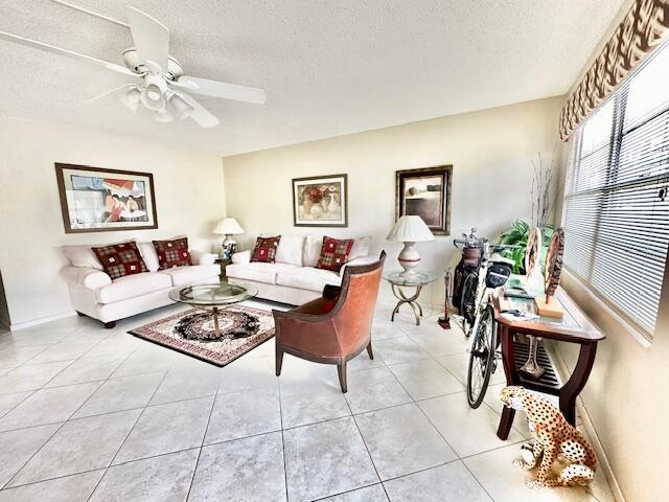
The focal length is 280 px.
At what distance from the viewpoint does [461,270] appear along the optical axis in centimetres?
315

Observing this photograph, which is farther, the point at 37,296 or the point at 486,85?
the point at 37,296

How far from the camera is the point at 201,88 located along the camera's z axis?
1.87m

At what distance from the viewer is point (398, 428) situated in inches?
65.4

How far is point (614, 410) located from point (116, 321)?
176 inches

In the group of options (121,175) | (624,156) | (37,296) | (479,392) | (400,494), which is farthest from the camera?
(121,175)

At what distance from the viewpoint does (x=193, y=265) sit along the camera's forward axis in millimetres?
4297

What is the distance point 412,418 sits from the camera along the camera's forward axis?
1.74 m

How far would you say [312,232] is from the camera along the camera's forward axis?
14.9ft

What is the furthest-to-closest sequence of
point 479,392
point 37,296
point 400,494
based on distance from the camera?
point 37,296, point 479,392, point 400,494

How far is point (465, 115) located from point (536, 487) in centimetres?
336

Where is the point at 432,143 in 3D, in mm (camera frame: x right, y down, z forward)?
(1215, -1332, 3422)

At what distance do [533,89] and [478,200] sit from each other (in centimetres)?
114

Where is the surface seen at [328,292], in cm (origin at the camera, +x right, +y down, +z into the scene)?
(-6, 40, 269)

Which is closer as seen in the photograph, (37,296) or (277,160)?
(37,296)

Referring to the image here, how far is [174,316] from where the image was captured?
3.45 m

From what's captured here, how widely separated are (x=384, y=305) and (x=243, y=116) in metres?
2.95

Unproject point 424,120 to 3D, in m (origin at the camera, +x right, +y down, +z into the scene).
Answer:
(1.12, -1.62, 3.42)

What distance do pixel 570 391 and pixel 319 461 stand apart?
1.33 meters

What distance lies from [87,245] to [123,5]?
3.23 m

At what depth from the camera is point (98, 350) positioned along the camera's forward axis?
8.70 feet

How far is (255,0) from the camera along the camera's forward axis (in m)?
1.44

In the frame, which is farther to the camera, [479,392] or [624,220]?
[479,392]
